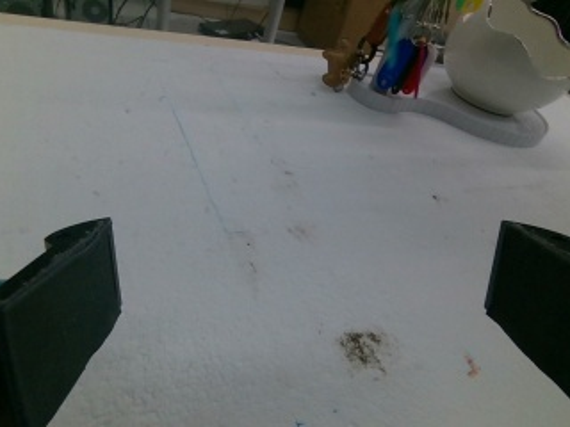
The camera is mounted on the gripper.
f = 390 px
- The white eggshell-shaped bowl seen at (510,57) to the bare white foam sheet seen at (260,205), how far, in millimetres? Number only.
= 308
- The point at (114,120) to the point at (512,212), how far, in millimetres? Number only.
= 304
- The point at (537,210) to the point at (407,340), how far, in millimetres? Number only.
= 211
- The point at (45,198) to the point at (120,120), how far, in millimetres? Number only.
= 87
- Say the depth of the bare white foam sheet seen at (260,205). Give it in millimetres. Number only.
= 233
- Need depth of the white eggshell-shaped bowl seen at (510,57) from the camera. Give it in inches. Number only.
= 14.9
